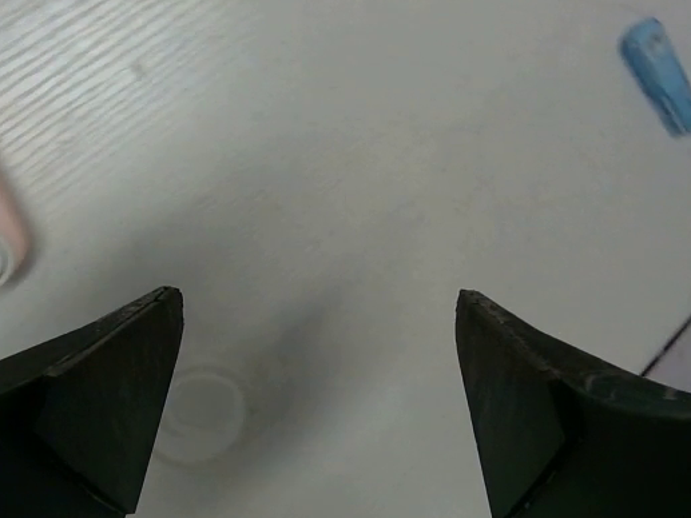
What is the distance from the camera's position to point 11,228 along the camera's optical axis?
7.55 inches

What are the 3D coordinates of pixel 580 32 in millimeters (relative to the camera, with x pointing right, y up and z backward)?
(140, 134, -308)

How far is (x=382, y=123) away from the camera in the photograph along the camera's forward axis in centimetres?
26.8

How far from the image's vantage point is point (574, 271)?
0.337 metres

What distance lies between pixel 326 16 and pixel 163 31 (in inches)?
3.01

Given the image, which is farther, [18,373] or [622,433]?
[18,373]

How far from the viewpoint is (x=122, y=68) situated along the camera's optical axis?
21.6 centimetres

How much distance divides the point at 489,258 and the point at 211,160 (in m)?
0.168

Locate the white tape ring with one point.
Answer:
[199, 415]

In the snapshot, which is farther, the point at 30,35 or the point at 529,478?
the point at 30,35

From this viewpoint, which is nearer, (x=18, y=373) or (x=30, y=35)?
(x=18, y=373)

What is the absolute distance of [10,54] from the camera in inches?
7.87

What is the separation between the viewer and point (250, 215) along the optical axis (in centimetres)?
24.9

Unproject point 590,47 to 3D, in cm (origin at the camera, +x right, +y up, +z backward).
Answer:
(14.7, 12.7, -31.2)

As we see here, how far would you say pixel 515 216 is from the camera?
31.1 cm

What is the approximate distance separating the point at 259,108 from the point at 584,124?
20.3 centimetres

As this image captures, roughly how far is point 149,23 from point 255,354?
0.524 ft

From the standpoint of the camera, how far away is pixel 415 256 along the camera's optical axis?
0.289 metres
